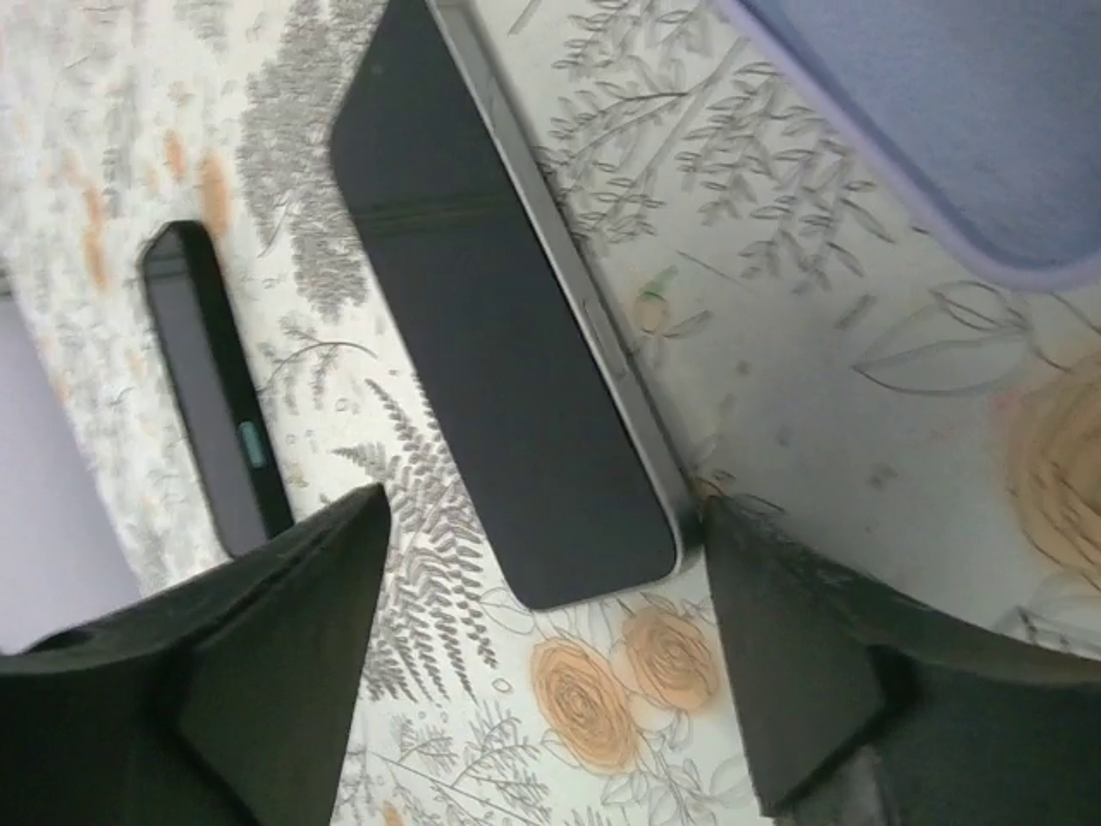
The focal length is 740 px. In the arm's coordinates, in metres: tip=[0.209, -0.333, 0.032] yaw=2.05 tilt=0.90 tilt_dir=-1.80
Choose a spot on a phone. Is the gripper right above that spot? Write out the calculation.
Phone: pixel (584, 499)
Spot straight below the gripper: (609, 482)
Offset right in the image ≈ -0.008 m
Offset up in the image ≈ -0.006 m
Image right, in the arm's axes = (cos(yaw), sin(yaw)) = (cos(2.05), sin(2.05)) = (-0.461, 0.887)
Image up, in the arm's axes = (-sin(yaw), cos(yaw)) = (-0.887, -0.461)
Move = offset right * image right + offset up * image up = -0.008 * (-0.461, 0.887) + (-0.006) * (-0.887, -0.461) = (0.009, -0.004) m
Target = tip + move = (0.209, -0.333) + (0.009, -0.004) = (0.218, -0.337) m
Length of the move = sqrt(0.009^2 + (-0.004)^2) = 0.010 m
Lined up (within 0.02 m)? 0.010 < 0.02, so yes
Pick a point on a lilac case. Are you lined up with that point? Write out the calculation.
Lilac case: pixel (1053, 121)
Spot straight below the gripper: (609, 482)
Offset right in the image ≈ 0.070 m
Offset up in the image ≈ 0.073 m
Image right, in the arm's axes = (cos(yaw), sin(yaw)) = (cos(2.05), sin(2.05)) = (-0.461, 0.887)
Image up, in the arm's axes = (-sin(yaw), cos(yaw)) = (-0.887, -0.461)
Move = offset right * image right + offset up * image up = 0.070 * (-0.461, 0.887) + 0.073 * (-0.887, -0.461) = (-0.097, 0.028) m
Target = tip + move = (0.209, -0.333) + (-0.097, 0.028) = (0.112, -0.305) m
Length of the move = sqrt((-0.097)^2 + 0.028^2) = 0.101 m
Lined up (within 0.02 m)? 0.101 >= 0.02, so no
